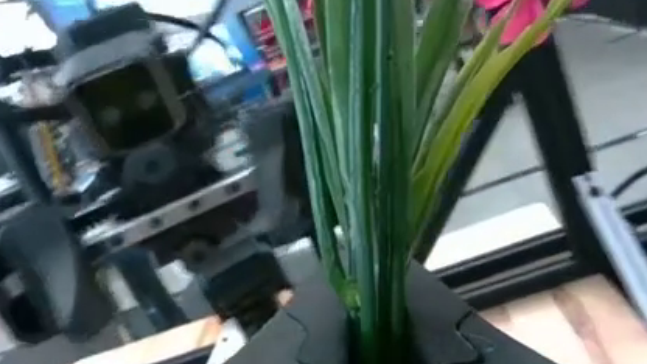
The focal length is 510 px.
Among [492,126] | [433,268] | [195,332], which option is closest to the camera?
[492,126]

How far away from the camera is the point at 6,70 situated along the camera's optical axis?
2.971 ft

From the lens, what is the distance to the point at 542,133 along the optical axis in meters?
0.46

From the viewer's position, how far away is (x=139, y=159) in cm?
25.6

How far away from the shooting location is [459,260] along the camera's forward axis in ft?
2.00

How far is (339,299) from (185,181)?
0.20 m

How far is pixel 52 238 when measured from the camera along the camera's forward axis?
0.22 meters

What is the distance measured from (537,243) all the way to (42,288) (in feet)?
1.63

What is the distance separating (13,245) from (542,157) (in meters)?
0.43

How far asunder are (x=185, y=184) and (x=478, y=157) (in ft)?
1.01

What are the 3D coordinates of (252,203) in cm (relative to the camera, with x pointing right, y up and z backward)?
(-3.7, -1.1, -26.6)

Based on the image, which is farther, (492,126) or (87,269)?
(492,126)

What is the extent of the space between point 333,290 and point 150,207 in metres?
0.20

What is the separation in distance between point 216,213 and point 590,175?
368 millimetres

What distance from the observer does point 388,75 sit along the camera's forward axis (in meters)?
0.08

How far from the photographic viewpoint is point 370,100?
8.1 centimetres

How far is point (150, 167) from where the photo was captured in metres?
0.26

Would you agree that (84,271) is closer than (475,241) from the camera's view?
Yes

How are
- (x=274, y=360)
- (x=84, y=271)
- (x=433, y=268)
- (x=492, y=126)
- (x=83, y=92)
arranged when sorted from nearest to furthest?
(x=274, y=360), (x=84, y=271), (x=83, y=92), (x=492, y=126), (x=433, y=268)

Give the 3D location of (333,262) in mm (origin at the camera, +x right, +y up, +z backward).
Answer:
(2, -15, -94)

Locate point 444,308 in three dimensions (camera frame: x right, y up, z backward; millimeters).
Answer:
(18, -19, -75)

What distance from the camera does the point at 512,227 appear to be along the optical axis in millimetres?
635

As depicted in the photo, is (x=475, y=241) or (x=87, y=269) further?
(x=475, y=241)
